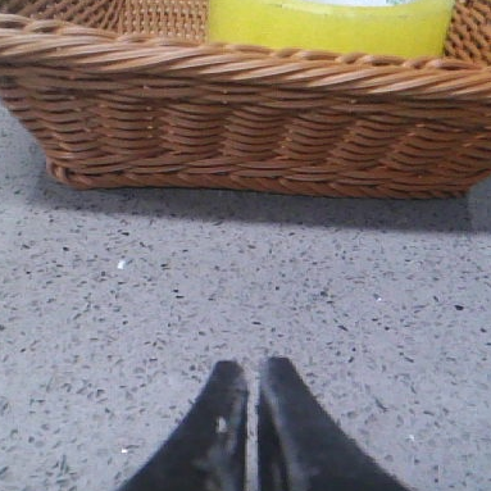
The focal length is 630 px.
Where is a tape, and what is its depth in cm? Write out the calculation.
Pixel: (328, 9)
Endpoints: (209, 3), (450, 19)
Apparent size = √((450 - 209)² + (19 - 3)²) = 242 px
Physical size ≈ 10.5 cm
Distance from the camera = focal length × physical size / apparent size = 630 × 10.5 / 242 = 27.3 cm
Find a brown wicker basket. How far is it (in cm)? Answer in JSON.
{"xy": [277, 116], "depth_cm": 21.3}
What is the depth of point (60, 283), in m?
0.20
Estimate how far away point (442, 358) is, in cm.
19.1
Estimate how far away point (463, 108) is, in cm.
20.8
